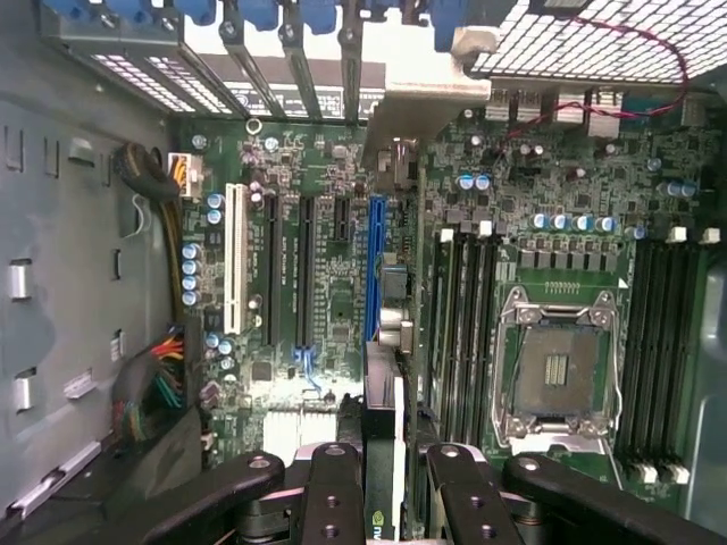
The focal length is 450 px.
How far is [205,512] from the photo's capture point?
3.24 inches

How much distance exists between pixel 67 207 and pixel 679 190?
0.316 m

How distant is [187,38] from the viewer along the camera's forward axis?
153 millimetres

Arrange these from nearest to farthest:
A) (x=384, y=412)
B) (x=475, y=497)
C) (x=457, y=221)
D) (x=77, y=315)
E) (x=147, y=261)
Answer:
(x=475, y=497), (x=384, y=412), (x=77, y=315), (x=147, y=261), (x=457, y=221)

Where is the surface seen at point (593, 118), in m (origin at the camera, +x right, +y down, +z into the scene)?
(0.122, -0.084, 0.234)

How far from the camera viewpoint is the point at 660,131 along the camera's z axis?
0.847ft

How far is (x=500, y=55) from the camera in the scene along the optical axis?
0.659 ft

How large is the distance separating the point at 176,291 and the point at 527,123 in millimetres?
228

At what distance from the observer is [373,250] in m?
0.264

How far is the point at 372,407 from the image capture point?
12.7cm

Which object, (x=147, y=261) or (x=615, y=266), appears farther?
(x=615, y=266)

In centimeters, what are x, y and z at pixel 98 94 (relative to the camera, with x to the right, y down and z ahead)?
(-11.1, -7.7, 18.6)

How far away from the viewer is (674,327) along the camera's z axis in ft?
0.907

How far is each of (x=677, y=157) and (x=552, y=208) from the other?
8.2 cm

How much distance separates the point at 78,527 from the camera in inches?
6.05

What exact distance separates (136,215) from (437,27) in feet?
0.553

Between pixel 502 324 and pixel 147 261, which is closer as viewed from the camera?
pixel 147 261

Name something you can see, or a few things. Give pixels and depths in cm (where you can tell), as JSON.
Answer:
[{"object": "pale bracket", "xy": [420, 108]}, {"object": "gpu", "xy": [382, 443], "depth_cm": 12.6}, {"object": "CPU socket", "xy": [556, 380], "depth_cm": 27.8}]
